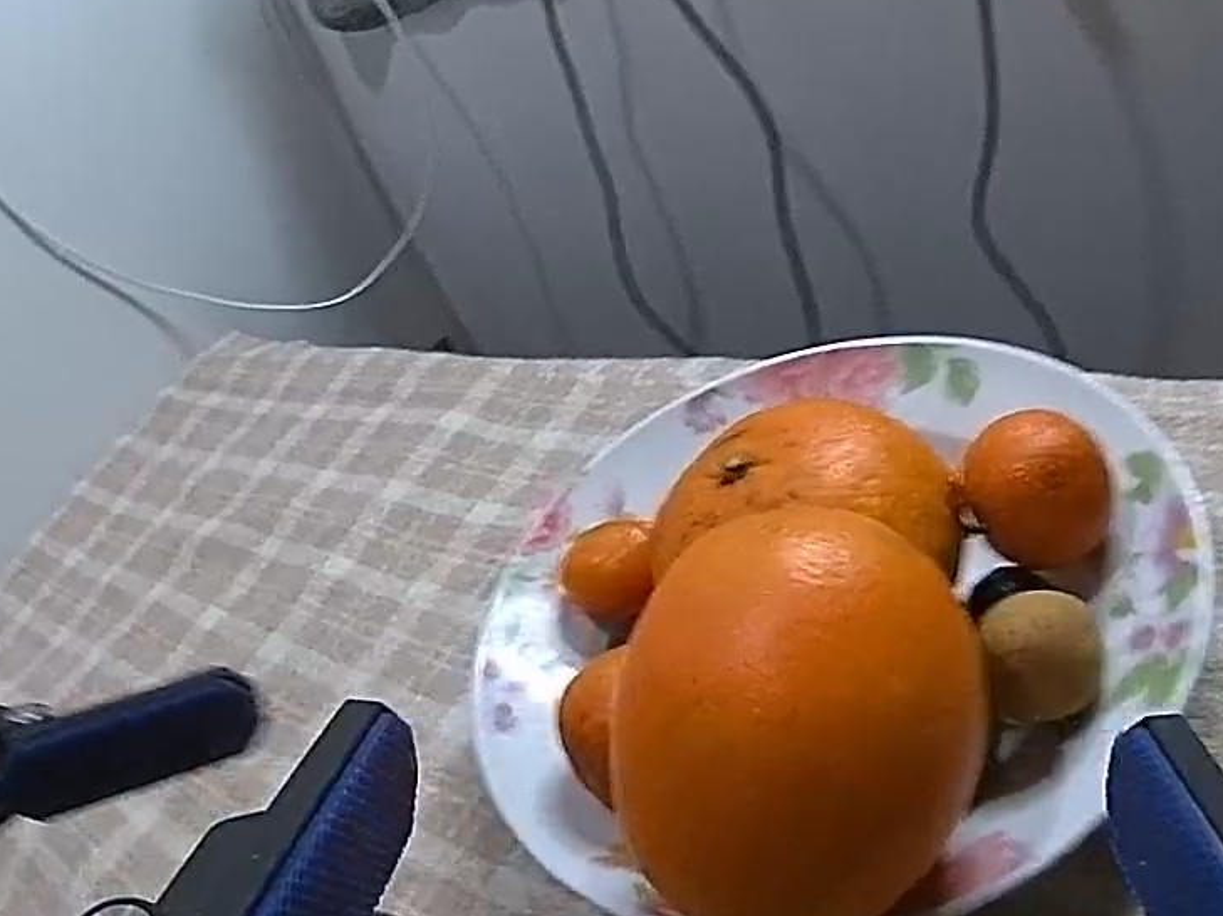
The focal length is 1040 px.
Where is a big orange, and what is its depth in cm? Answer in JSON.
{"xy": [797, 693], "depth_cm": 15.1}
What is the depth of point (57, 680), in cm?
35.3
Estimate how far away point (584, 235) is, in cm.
61.5
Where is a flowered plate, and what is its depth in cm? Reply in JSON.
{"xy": [1151, 594], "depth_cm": 21.2}
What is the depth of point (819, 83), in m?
0.476
